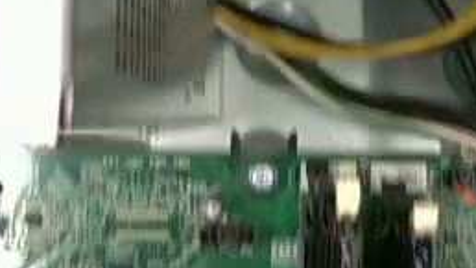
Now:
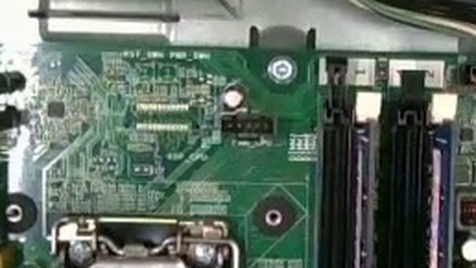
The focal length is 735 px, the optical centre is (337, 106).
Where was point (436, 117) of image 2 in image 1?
[418, 228]
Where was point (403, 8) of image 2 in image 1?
[384, 113]
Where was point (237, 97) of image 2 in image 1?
[217, 206]
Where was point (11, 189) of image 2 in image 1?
out of view
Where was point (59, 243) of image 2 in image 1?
out of view
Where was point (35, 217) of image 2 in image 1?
out of view
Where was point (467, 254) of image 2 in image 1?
out of view
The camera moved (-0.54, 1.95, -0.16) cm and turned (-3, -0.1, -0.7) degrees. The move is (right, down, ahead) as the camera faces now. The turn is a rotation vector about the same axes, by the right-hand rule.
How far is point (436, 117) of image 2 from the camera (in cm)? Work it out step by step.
Match in image 1: (418, 228)
Lens distortion: small
With the camera's turn undone = (418, 228) rotated by (3, 0.1, 0.7) degrees = (417, 190)
Disparity in y = 190 - 117 = 73 px
Pixels from centre = 190 - 106 = 84 px
Depth = (focal length * move down - pixels from centre * move ahead) / disparity = (735 * 1.95 - 84 * (-0.16)) / 73 = (1433.25 - (-13.44)) / 73 = 1446.69 / 73 = 19.8 cm
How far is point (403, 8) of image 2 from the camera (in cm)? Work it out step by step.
Match in image 1: (384, 113)
Lens distortion: small
With the camera's turn undone = (384, 113) rotated by (3, 0.1, 0.7) degrees = (385, 75)
Disparity in y = 75 - 8 = 67 px
Pixels from centre = 75 - 106 = -31 px
Depth = (focal length * move down - pixels from centre * move ahead) / disparity = (735 * 1.95 - (-31) * (-0.16)) / 67 = (1433.25 - 4.96) / 67 = 1428.29 / 67 = 21.3 cm
